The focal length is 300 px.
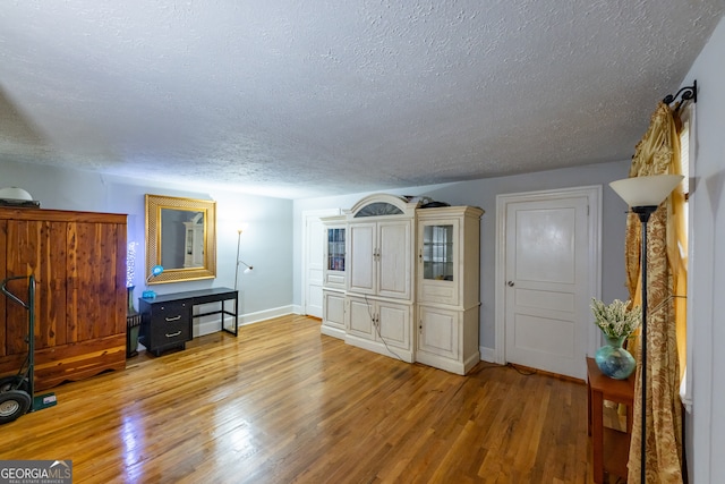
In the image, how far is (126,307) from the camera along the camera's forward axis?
3.36m

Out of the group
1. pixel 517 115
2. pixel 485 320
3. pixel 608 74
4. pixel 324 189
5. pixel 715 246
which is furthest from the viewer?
pixel 324 189

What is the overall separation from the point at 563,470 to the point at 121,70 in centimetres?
328

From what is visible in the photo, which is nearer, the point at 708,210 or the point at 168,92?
the point at 708,210

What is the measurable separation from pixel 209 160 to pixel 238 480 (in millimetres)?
2601

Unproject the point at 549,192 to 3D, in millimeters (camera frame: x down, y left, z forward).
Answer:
(-531, -1998, 3219)

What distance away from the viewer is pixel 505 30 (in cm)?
109

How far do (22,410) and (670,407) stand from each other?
170 inches

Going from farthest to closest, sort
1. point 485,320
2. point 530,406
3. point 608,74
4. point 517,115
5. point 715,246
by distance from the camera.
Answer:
1. point 485,320
2. point 530,406
3. point 517,115
4. point 608,74
5. point 715,246

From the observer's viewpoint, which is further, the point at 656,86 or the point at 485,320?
the point at 485,320

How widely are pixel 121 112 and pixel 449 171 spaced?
2.84 meters

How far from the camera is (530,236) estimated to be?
3354mm

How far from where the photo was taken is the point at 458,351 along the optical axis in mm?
3318

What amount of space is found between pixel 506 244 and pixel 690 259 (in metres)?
2.15

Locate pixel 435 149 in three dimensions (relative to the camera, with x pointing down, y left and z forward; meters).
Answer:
(-0.78, -0.61, 2.53)

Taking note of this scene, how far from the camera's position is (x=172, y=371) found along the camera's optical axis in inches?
129

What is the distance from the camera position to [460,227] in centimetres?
335

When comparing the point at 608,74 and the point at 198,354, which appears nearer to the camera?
the point at 608,74

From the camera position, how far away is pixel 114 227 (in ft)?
10.7

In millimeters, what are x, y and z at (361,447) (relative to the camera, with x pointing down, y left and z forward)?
(1436, 4, 2115)

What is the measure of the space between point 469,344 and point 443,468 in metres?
1.72

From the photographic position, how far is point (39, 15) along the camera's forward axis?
3.34 ft

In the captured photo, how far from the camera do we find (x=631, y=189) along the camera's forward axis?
1.35m
